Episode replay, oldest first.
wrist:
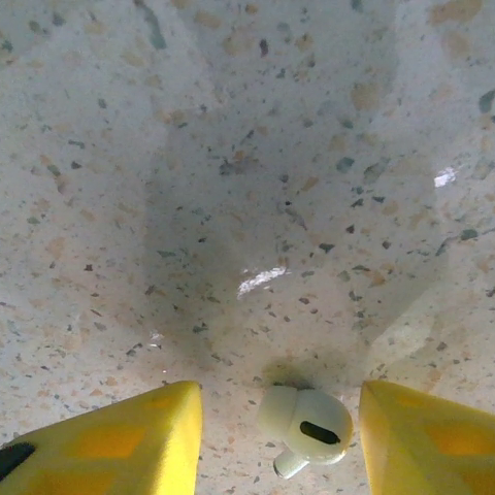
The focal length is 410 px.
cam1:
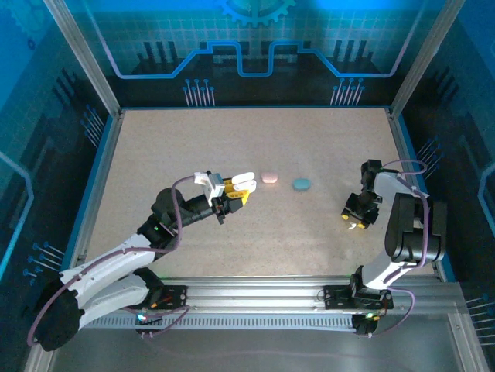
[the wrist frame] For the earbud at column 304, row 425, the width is 1.9 centimeters.
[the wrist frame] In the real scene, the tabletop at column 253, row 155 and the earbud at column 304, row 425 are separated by 5.9 centimeters, point to point.
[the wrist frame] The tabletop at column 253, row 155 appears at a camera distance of 7.0 centimeters.
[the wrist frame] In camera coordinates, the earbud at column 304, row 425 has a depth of 8.9 centimeters.
